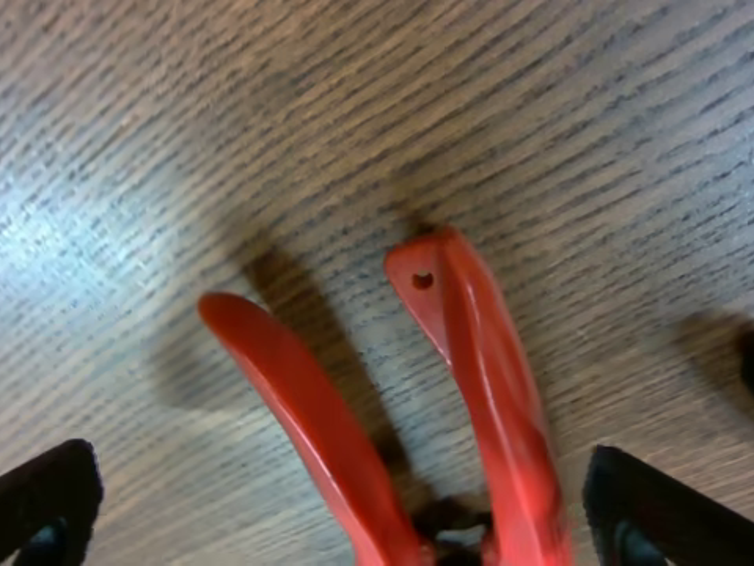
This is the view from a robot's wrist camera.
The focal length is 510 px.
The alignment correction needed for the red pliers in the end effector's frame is 1.6cm right and 3.8cm up.
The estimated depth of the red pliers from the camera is 8.6cm.
